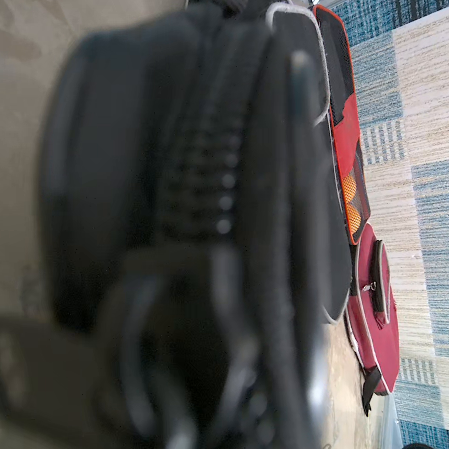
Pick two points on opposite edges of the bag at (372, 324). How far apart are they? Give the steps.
Actual size ≈ 25.6 cm
Edges: (362, 232), (380, 394)
Size in the image = √((380 - 362)² + (394 - 232)²) = 163 px
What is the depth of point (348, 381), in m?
0.421
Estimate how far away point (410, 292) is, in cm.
64.9
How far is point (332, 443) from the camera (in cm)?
34.5
